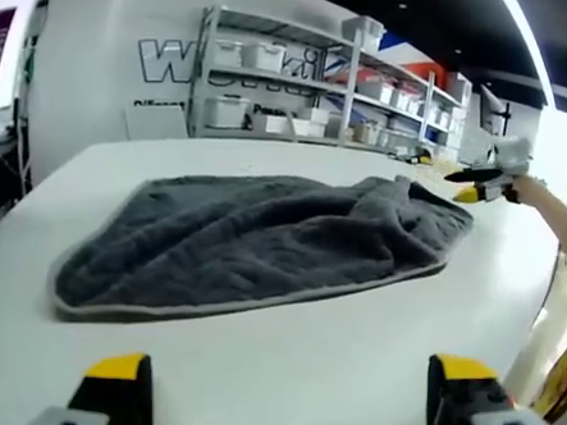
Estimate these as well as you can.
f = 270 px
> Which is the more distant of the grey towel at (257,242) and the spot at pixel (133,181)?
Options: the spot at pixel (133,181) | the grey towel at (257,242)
the spot at pixel (133,181)
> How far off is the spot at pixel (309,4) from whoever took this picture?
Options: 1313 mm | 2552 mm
2552 mm
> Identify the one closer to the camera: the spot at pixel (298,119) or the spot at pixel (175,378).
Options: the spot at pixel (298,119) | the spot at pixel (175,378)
the spot at pixel (175,378)
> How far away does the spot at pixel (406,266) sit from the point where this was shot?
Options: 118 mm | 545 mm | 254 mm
254 mm
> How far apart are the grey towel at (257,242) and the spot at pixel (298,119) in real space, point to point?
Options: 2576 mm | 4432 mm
2576 mm
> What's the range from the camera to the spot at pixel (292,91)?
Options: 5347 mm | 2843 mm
2843 mm
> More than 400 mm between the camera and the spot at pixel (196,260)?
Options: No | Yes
No
